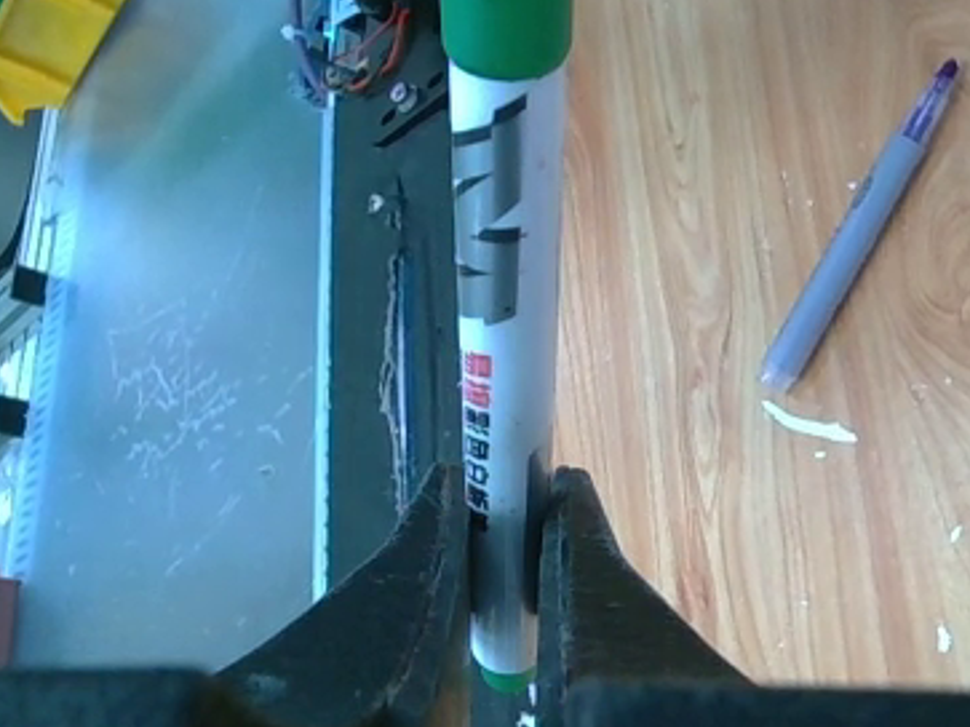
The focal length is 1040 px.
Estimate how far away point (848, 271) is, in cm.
29.8
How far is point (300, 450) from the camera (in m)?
0.486
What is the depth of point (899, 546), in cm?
27.3
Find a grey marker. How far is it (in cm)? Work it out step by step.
Location: (880, 191)
Edges: (772, 386), (954, 61)
Apparent span = √((954 − 772)² + (386 − 61)²) = 372 px
Actual span ≈ 10.5 cm
Distance = focal length × actual span ÷ apparent span = 1040 × 10.5 ÷ 372 = 29.4 cm
